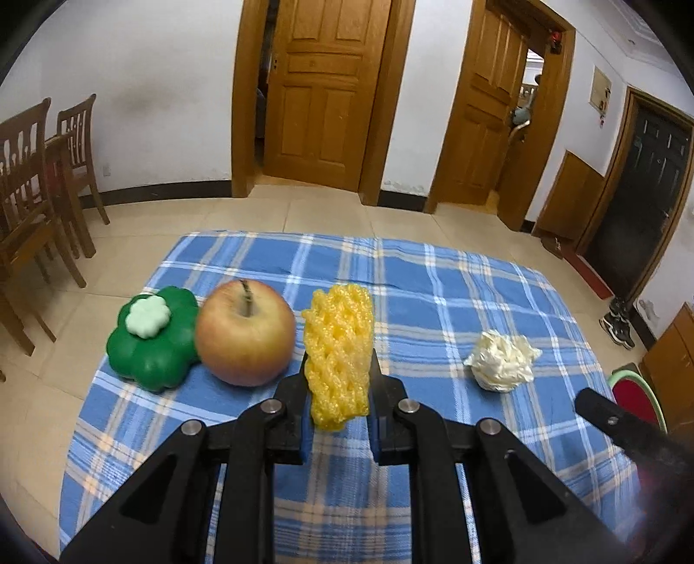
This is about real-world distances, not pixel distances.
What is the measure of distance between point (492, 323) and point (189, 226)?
60.74 inches

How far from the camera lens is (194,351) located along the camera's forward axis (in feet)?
0.546

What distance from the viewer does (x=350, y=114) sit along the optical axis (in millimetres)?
1544

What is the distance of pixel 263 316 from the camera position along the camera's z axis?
0.504 ft

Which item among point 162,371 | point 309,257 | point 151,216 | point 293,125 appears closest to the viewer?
point 162,371

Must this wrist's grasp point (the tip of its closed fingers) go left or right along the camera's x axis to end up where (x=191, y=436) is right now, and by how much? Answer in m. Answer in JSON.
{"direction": "left", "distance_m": 0.042}

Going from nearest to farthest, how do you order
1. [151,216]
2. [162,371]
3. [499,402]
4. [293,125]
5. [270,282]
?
1. [162,371]
2. [499,402]
3. [270,282]
4. [151,216]
5. [293,125]

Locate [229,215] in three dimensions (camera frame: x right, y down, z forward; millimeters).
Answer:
(-679, -423, 1447)

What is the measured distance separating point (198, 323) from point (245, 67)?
166.5 centimetres

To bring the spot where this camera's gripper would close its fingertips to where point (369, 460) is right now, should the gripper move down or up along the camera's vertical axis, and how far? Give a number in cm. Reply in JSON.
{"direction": "down", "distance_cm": 7.5}

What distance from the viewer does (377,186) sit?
5.544 feet

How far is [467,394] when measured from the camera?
0.186 metres

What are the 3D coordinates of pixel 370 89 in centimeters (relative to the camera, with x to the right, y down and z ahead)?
(17.4, -129.9, 139.7)

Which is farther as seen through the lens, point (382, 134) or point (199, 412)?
point (382, 134)

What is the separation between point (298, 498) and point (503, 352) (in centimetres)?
17.8

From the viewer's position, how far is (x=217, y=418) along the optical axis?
14.8cm

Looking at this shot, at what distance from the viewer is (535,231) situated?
197.5 cm

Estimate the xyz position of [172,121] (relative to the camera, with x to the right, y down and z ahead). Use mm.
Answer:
(-1096, -1059, 1195)

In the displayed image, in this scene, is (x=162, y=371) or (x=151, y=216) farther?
(x=151, y=216)

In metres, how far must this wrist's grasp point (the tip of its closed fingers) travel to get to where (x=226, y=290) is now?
0.085

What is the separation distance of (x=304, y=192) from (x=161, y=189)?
1072 millimetres

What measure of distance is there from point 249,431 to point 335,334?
0.160ft

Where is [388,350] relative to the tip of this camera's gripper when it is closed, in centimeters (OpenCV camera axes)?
(3.7, 1.7, 8.2)

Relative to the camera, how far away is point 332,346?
0.312ft

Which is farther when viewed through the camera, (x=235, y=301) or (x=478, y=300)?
(x=478, y=300)

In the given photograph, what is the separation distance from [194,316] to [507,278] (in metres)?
0.364

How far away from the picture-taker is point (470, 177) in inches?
78.81
